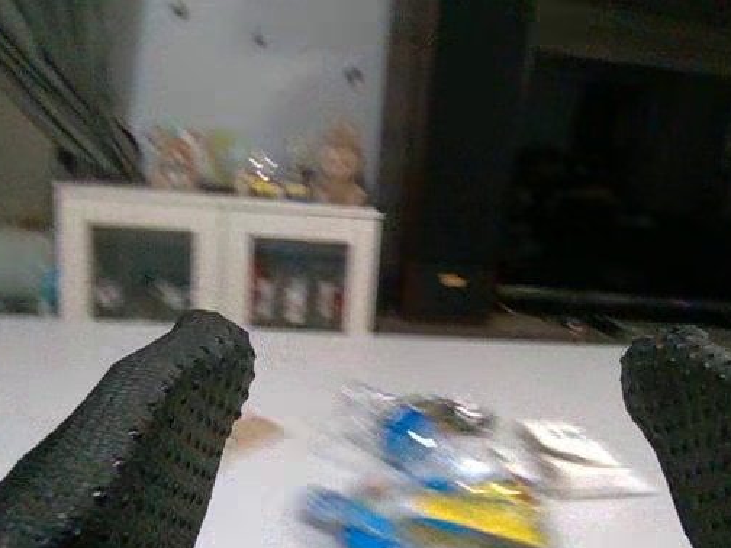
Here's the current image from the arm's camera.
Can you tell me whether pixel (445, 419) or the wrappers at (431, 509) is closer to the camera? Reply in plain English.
For pixel (445, 419) versus the wrappers at (431, 509), closer to the camera is the wrappers at (431, 509).
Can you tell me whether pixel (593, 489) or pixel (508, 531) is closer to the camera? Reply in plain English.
For pixel (593, 489) versus pixel (508, 531), closer to the camera is pixel (508, 531).
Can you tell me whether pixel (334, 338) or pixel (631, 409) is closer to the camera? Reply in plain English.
For pixel (334, 338) versus pixel (631, 409), closer to the camera is pixel (631, 409).
